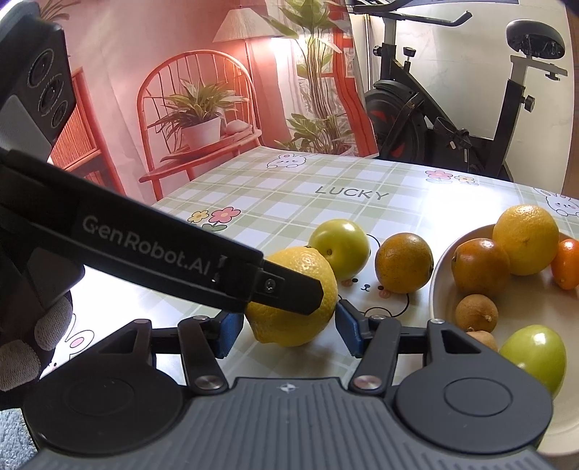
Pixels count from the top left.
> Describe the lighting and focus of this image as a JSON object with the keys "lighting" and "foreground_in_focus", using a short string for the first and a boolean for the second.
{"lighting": "bright", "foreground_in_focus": true}
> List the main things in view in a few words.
Black gripper, round fruits, bowl, table, red chair, potted plants, lamp, exercise bike
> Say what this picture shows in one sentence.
A black robotic gripper holds a round yellow-orange fruit over a table with a patterned cloth, next to more fruit and a bowl, with a red chair, plants and an exercise bike in the background.
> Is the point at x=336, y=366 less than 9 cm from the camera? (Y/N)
N
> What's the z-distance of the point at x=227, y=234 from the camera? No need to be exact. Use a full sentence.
The distance between the lens and the point at x=227, y=234 is 29 cm.
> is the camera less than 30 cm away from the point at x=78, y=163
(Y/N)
N
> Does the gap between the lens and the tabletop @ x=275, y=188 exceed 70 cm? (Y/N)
N
